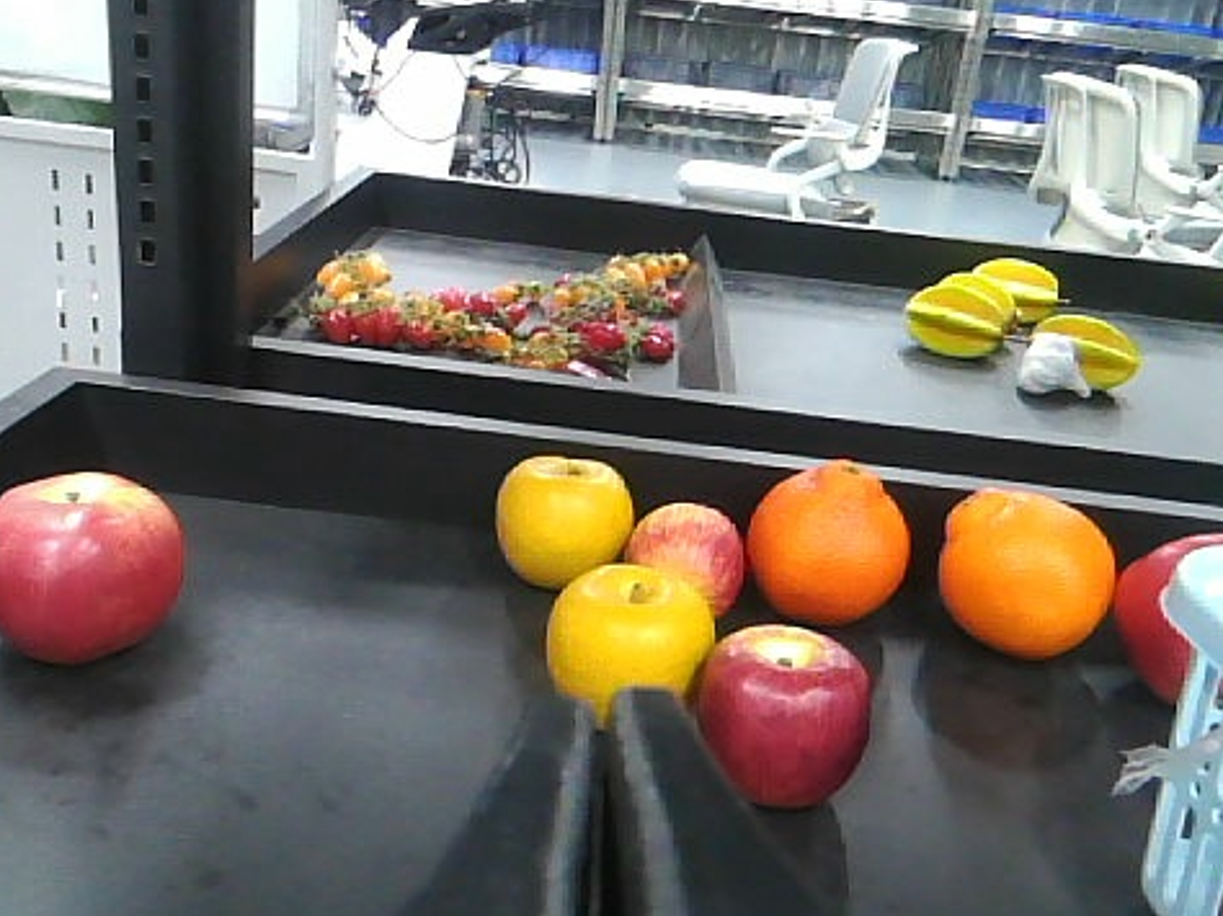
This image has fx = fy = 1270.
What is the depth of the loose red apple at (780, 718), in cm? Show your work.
Real size ≈ 8.2 cm
Edge pixels: (768, 806), (794, 628)
Size in the image = √((794 − 768)² + (806 − 628)²) = 180 px
Distance from the camera = focal length × real size ÷ size in the image = 1270 × 8.2 ÷ 180 = 57.9 cm
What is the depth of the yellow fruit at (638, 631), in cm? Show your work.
Real size ≈ 8.6 cm
Edge pixels: (548, 660), (713, 608)
Size in the image = √((713 − 548)² + (660 − 608)²) = 173 px
Distance from the camera = focal length × real size ÷ size in the image = 1270 × 8.6 ÷ 173 = 63.1 cm
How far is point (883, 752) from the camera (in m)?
0.645
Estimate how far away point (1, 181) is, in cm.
174.8
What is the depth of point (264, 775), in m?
0.566
